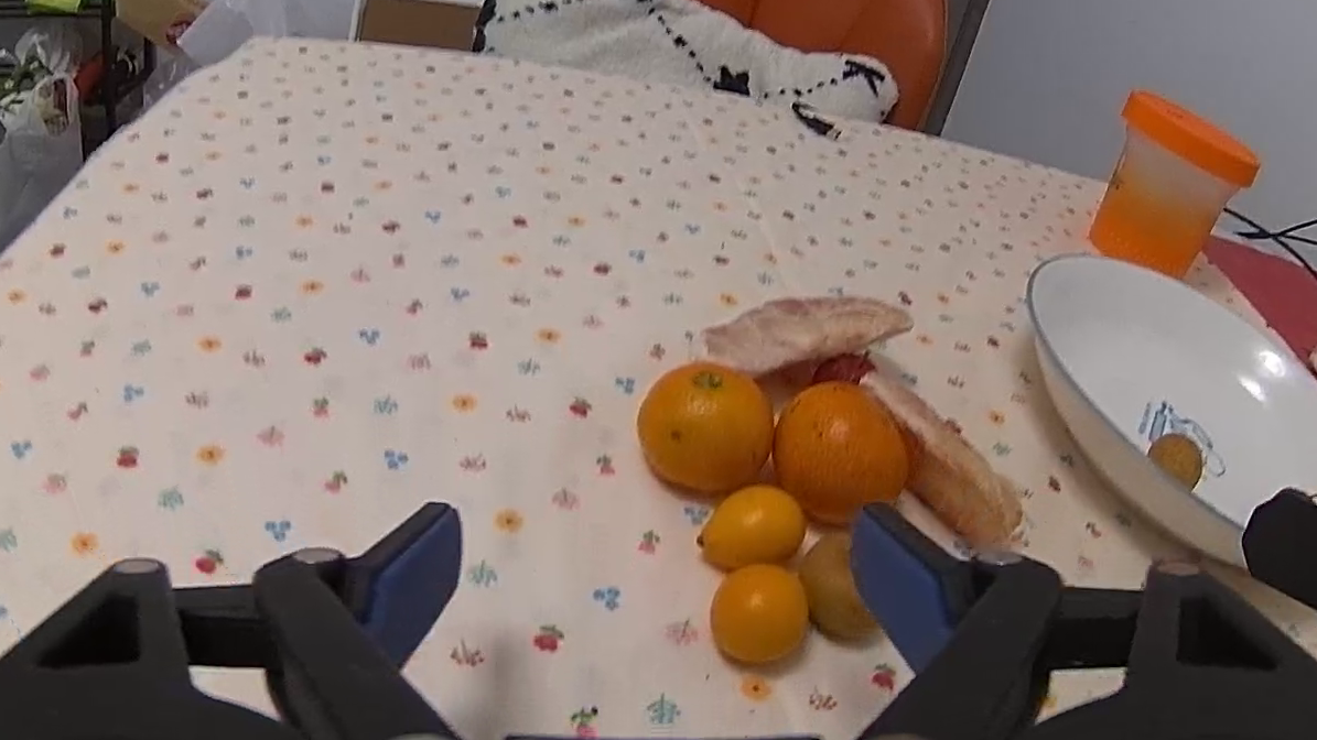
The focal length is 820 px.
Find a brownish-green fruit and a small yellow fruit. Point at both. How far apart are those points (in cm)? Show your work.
Brownish-green fruit: at (824, 568), depth: about 20.0 cm
Small yellow fruit: at (757, 523), depth: about 20.8 cm
Gap across the image: about 2.0 cm
Depth gap = 20.8 - 20.0 = 0.8 cm
Distance = sqrt(gap across the image^2 + depth gap^2) = sqrt(2.0^2 + 0.8^2) = 2.2 cm
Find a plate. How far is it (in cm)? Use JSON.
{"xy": [1137, 355], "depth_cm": 35.3}
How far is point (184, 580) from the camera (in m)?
0.170
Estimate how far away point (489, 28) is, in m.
0.852
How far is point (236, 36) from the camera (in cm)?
131.9
